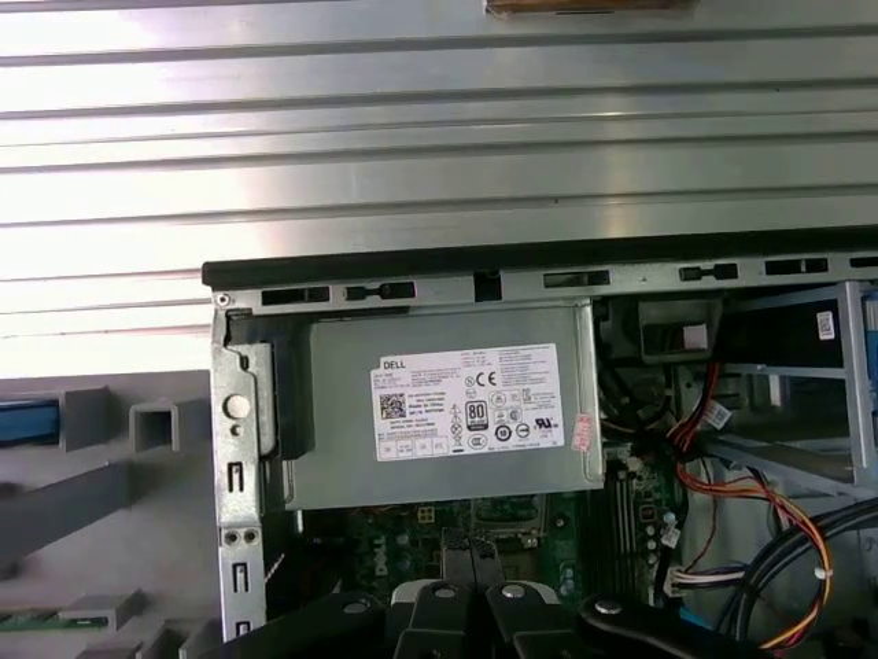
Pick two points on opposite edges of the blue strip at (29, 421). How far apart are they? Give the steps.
Actual size ≈ 2.5 cm
Edges: (29, 401), (31, 444)
Size in the image = √((31 - 29)² + (444 - 401)²) = 43 px
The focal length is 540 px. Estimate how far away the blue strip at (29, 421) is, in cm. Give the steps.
Depth = focal length · actual size / size in the image = 540 · 2.5 / 43 = 31.4 cm
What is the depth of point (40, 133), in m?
0.379
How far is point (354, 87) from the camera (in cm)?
38.5
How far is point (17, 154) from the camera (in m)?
0.378
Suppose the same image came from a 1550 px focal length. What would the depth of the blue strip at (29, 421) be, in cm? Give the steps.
Depth = focal length · actual size / size in the image = 1550 · 2.5 / 43 = 90.1 cm
